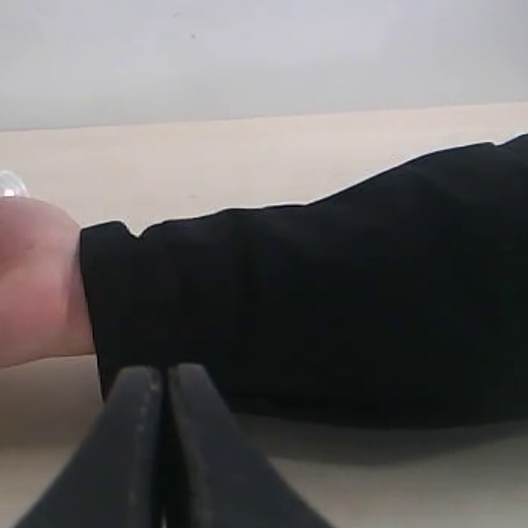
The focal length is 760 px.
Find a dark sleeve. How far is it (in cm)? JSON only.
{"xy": [470, 286], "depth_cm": 29.4}
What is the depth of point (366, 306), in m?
0.298
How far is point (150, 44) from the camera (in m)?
0.668
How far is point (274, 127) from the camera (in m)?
0.687
